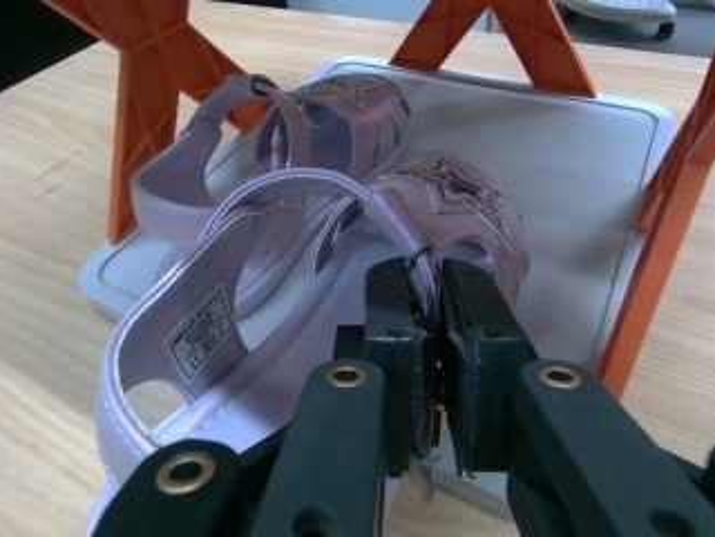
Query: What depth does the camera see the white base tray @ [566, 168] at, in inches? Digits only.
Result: 10.0
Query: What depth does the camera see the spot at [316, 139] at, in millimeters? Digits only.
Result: 240
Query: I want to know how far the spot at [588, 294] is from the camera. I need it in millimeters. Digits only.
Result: 197
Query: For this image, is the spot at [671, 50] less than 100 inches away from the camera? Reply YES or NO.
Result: YES
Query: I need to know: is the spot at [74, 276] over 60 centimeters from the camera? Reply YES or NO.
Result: NO
